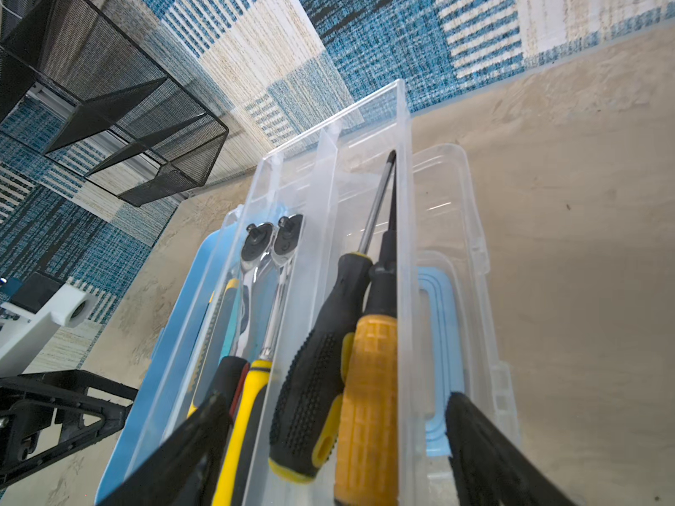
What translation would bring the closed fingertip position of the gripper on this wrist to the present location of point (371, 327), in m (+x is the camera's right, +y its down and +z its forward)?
(0.013, -0.025, 0.005)

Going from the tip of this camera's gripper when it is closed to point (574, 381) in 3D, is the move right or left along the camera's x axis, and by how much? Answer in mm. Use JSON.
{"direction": "right", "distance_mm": 134}

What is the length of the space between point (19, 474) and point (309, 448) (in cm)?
23.2

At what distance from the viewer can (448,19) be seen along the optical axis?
1.013 ft

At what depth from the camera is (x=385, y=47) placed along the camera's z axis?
352 millimetres

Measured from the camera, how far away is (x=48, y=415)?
0.690 ft

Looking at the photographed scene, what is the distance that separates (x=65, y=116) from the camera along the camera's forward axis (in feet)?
2.143

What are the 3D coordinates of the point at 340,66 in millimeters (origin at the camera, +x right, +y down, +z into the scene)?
(4, -240, 390)

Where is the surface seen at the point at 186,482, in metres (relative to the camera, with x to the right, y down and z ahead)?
(-0.038, 0.054, 0.072)

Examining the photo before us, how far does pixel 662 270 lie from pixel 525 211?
82 mm

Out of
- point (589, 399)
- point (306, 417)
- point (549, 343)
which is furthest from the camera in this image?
point (549, 343)

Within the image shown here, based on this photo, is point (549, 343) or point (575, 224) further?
point (575, 224)

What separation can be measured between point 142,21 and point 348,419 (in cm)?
58.9

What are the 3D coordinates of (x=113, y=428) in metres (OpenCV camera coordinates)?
(-0.171, 0.125, 0.218)

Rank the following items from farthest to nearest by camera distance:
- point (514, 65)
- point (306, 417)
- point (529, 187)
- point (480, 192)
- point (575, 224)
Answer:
point (514, 65) → point (480, 192) → point (529, 187) → point (575, 224) → point (306, 417)

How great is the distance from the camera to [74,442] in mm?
208

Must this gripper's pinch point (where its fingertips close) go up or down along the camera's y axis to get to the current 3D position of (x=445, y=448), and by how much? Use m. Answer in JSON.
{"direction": "down", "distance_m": 0.064}

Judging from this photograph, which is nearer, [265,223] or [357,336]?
[357,336]

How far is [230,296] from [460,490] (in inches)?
5.59

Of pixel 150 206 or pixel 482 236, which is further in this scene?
pixel 150 206

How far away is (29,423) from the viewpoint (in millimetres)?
198

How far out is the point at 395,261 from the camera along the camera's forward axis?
11.8 centimetres

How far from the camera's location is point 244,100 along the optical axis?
0.489 metres

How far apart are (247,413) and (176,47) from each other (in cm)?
54.2

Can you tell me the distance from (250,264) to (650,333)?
0.223m

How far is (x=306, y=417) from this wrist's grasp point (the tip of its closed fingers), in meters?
0.009

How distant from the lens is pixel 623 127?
8.32 inches
